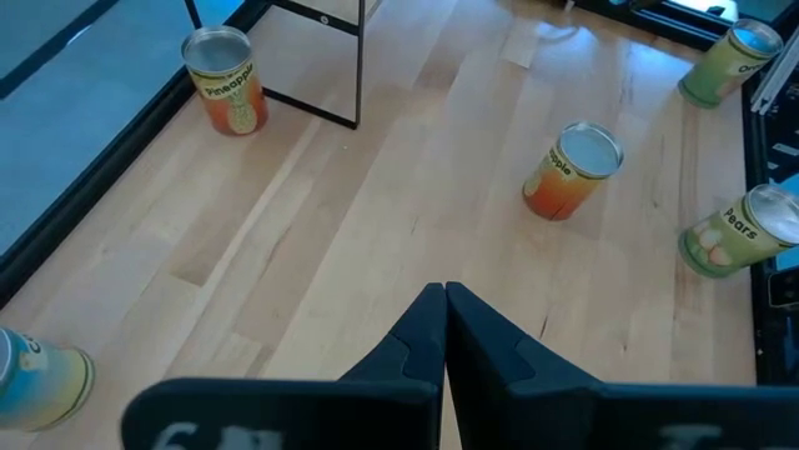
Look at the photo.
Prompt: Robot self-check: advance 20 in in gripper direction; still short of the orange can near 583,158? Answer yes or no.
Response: No.

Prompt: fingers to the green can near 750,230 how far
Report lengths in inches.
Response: 17.6

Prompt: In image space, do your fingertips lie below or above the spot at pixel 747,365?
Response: Above.

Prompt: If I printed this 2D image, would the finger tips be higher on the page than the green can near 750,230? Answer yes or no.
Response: No.

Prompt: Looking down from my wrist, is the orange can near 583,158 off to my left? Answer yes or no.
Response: No.

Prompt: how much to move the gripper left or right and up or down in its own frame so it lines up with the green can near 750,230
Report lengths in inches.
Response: right: 13.3 and down: 3.3

